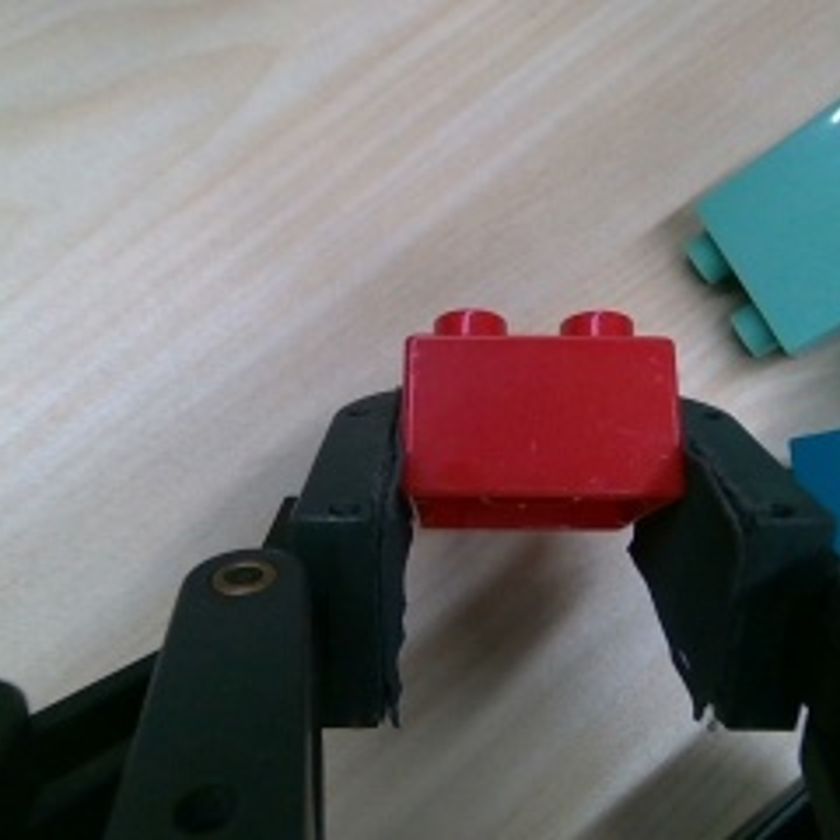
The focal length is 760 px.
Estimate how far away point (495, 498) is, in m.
0.088
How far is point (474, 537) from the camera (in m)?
0.124
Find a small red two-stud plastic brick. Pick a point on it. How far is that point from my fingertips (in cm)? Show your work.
Where the fingertips would meet: at (526, 470), depth: about 11.4 cm
Small red two-stud plastic brick: at (537, 428), depth: about 8.7 cm
Ahead = object depth - fingertip depth = 8.7 - 11.4 = -2.7 cm
Right of the fingertips: about -0.1 cm
Down from the fingertips: about -0.6 cm
Distance = sqrt(ahead^2 + right^2 + down^2) = sqrt((-2.7)^2 + (-0.1)^2 + (-0.6)^2) = 2.8 cm
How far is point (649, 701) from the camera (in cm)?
11.9
